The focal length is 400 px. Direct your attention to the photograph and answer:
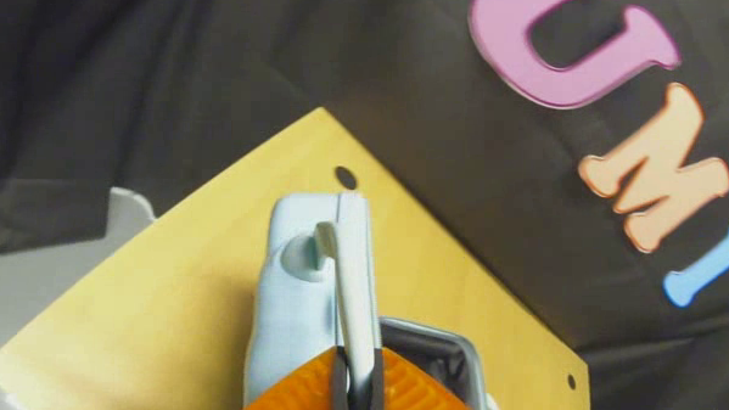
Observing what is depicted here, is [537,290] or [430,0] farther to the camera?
[537,290]

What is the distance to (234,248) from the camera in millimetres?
434

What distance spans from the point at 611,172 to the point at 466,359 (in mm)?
474

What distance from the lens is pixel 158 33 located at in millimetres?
612

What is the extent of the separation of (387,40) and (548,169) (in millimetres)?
401

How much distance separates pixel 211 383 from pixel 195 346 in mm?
44

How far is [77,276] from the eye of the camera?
0.763 meters

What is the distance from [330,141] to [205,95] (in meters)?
0.321

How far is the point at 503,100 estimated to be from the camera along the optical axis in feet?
2.065

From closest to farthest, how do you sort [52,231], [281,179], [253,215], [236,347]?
[236,347] < [253,215] < [281,179] < [52,231]

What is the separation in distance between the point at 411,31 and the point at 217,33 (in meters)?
0.390

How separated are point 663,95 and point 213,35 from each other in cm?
87.1

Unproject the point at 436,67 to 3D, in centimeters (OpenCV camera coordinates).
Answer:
(12.5, -27.2, 63.3)

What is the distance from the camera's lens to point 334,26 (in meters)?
0.638

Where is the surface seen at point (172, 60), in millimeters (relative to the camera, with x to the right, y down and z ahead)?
(-407, -344, 697)

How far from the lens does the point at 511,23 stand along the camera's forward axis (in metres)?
0.544

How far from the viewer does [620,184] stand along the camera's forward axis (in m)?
0.640

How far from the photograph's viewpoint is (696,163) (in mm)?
561

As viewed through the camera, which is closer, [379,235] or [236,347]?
[236,347]

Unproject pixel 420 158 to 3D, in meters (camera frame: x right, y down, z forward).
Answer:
(0.109, -0.102, 0.750)

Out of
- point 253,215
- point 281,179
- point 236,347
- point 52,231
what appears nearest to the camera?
point 236,347

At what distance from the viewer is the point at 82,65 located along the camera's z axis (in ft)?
1.704

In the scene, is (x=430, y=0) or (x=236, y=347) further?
(x=430, y=0)
